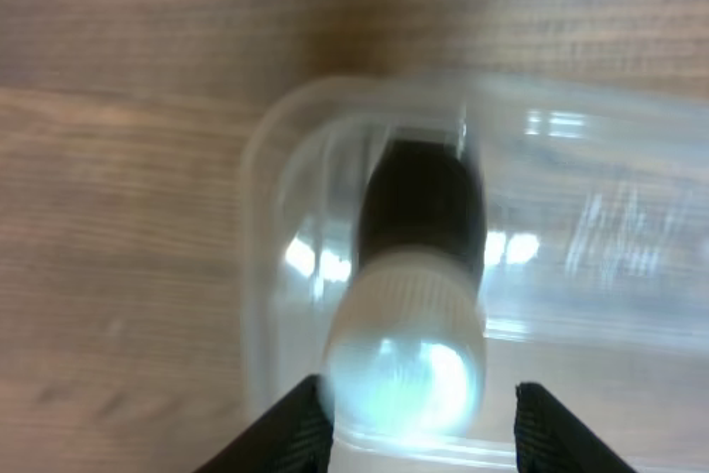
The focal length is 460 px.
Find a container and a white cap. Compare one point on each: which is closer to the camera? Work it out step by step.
Container: at (677, 285), depth ≈ 20.6 cm
White cap: at (403, 355), depth ≈ 7.6 cm
Compare the depths: 7.6 < 20.6
Closer to the camera: white cap
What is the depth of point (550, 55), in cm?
16.2
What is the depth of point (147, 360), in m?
0.236
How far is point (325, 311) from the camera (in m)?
0.218
